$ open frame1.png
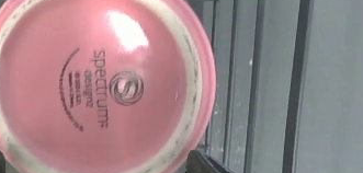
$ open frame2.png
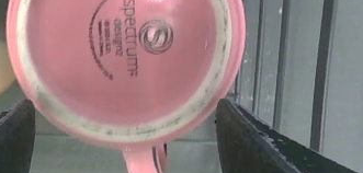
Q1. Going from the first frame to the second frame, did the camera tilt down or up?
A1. down

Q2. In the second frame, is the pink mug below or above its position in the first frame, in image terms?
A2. above

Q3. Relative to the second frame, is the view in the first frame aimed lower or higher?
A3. higher

